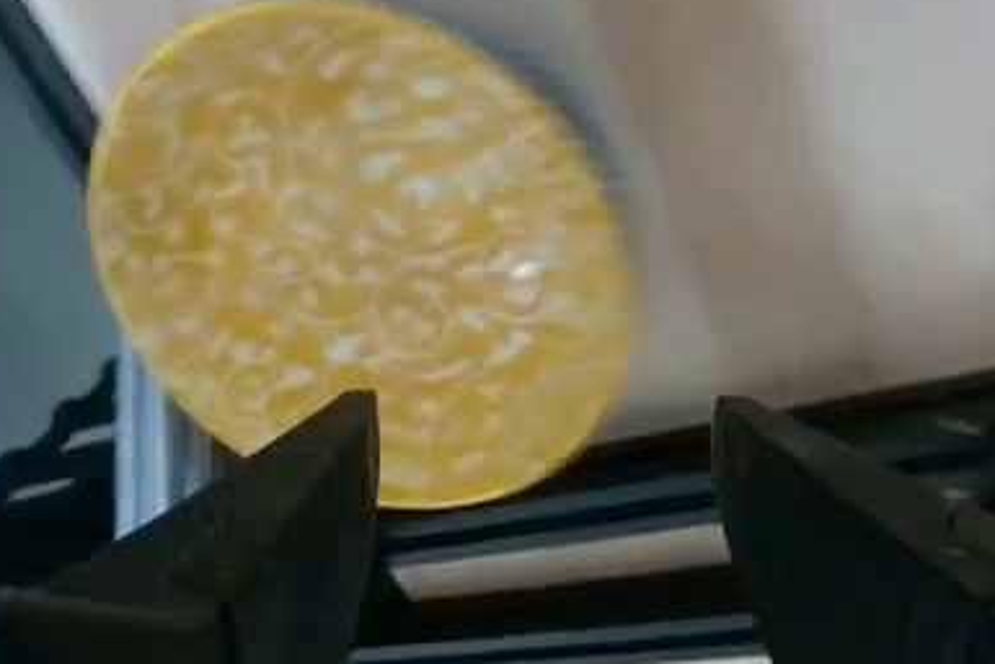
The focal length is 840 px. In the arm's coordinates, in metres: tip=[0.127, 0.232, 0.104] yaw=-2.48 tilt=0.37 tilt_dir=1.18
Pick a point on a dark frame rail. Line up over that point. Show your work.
Dark frame rail: pixel (608, 605)
Going straight down, the gripper lands at: (662, 161)
Gap right in the picture ≈ 0.003 m
Gap up in the picture ≈ -0.116 m
Picture right, in the arm's axes = (cos(yaw), sin(yaw)) = (cos(-2.48), sin(-2.48)) = (-0.789, -0.614)
Picture up, in the arm's axes = (-sin(yaw), cos(yaw)) = (0.614, -0.789)
Move = gap right × picture right + gap up × picture up = 0.003 × (-0.789, -0.614) + (-0.116) × (0.614, -0.789) = (-0.074, 0.090) m
Target = tip + move = (0.127, 0.232) + (-0.074, 0.090) = (0.053, 0.322) m
Distance to move = √((-0.074)² + 0.090²) = 0.117 m
Lined up before moving (within 0.02 m)? 0.117 ≥ 0.02, so no
